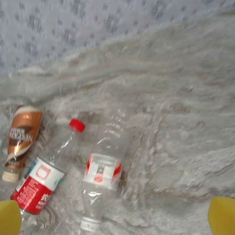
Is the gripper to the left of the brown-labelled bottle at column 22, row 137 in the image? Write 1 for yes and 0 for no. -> 0
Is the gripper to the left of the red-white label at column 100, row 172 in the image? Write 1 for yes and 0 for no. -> 0
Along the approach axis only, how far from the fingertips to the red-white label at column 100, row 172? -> 210 mm
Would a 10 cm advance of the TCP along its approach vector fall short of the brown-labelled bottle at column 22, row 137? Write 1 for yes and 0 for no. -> 1
